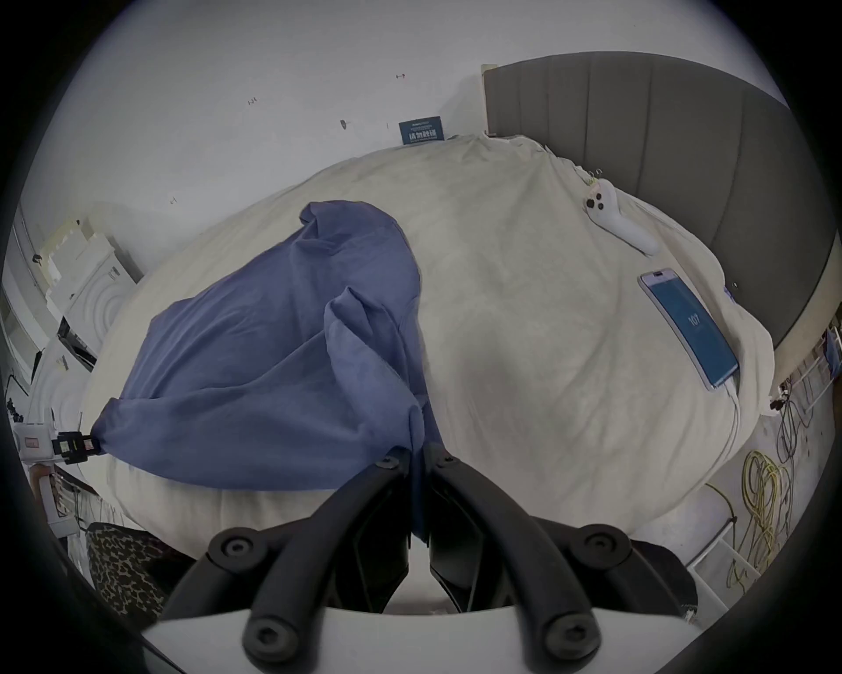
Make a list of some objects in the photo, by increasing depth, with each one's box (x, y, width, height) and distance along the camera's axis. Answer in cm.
white game controller: [585, 179, 74, 77]; 26.1 cm
dark blue box: [399, 116, 45, 29]; 82.6 cm

